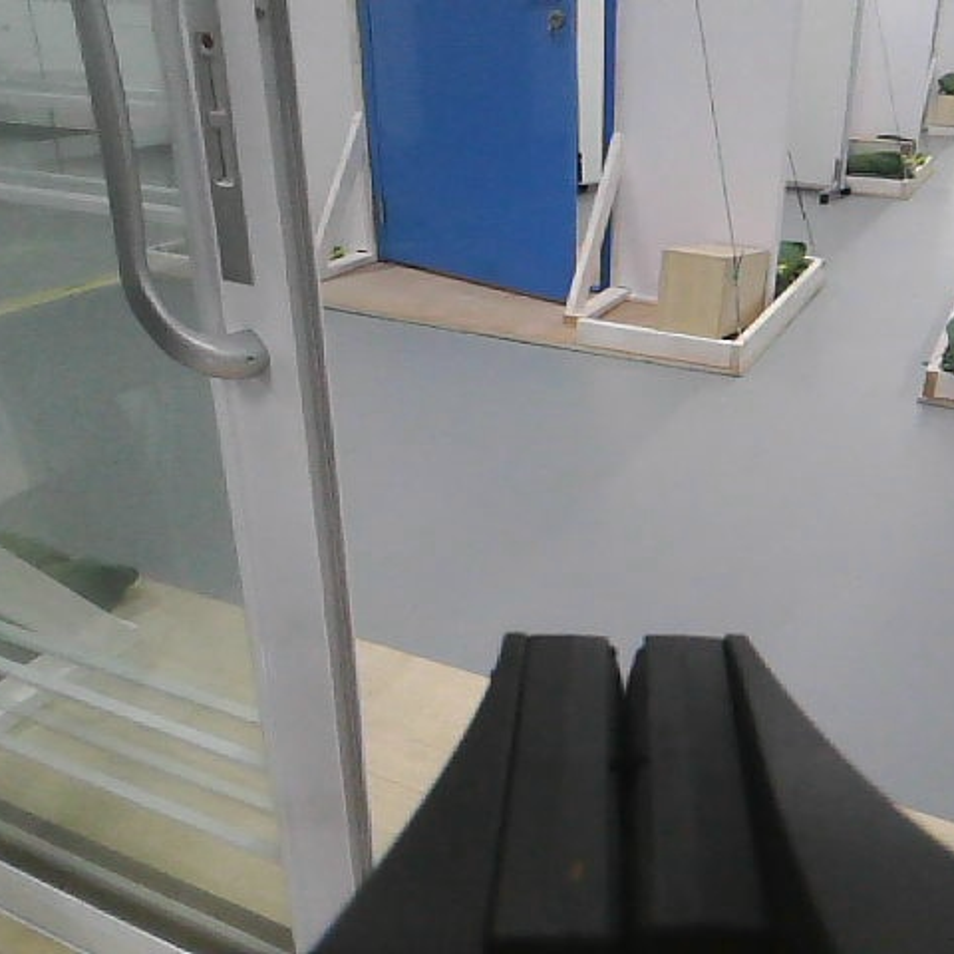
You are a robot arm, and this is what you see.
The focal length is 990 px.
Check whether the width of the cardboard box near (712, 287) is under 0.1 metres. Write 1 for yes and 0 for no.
0
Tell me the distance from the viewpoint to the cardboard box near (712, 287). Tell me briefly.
Close to 2.77 metres.
